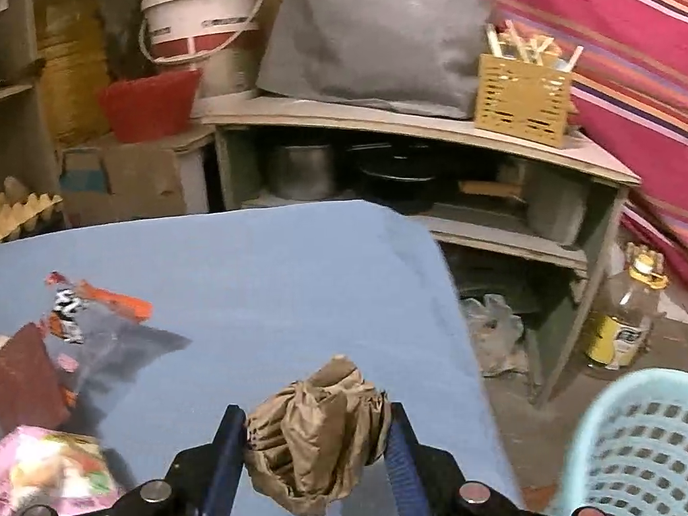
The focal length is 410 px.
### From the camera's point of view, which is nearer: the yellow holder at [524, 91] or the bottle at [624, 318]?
yellow holder

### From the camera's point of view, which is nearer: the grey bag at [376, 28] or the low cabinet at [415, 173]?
grey bag

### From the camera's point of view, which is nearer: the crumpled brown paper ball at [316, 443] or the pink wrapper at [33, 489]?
crumpled brown paper ball

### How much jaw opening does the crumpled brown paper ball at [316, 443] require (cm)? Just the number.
4.8

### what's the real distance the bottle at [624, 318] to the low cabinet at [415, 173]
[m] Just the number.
0.631

